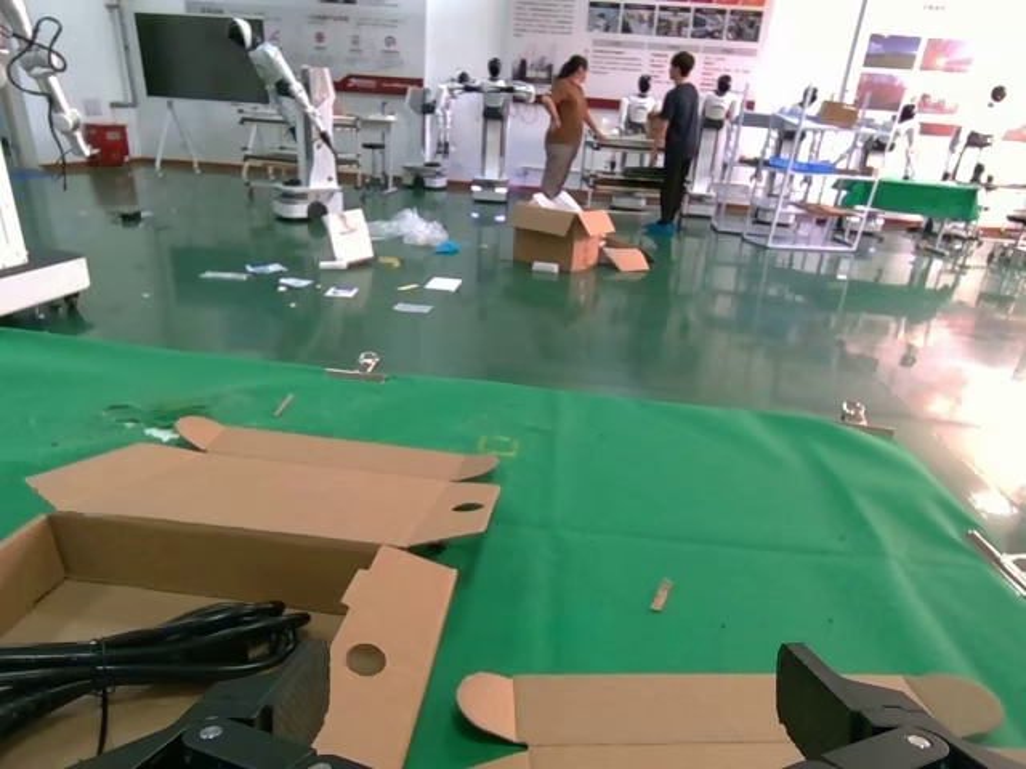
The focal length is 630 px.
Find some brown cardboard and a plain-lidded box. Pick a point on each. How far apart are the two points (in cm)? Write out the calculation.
Brown cardboard: at (241, 441), depth: about 60.0 cm
Plain-lidded box: at (565, 239), depth: about 421.6 cm
Offset in the image plane: about 120.6 cm
Depth offset = 421.6 - 60.0 = 361.6 cm
Straight-line distance = sqrt(offset in the image plane^2 + depth offset^2) = sqrt(120.6^2 + 361.6^2) = 381.2 cm
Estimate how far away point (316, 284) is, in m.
3.755
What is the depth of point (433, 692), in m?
0.358
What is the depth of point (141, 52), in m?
5.765
